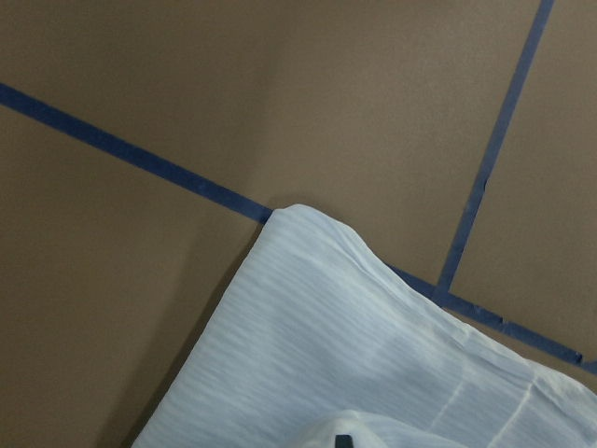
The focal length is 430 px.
What's the camera depth reading for point [267, 339]? Answer in metres. Digits only. 0.248
Please report the distance between the lens and point [161, 403]. Answer in metres. Digits only. 0.234
What's the z-distance of point [397, 98] from the camera? Answer in metres. Digits only. 0.273
Is distance camera to point [292, 28] smaller than 0.2 m? True or false? False.
Please tell me the depth of point [320, 276] as seen from the camera. Answer in metres. Digits only. 0.252
Estimate the camera's range to point [175, 240]. Answer in metres. Digits only. 0.237
From point [267, 339], how far is point [175, 240]? Answer in metres. Digits only. 0.076
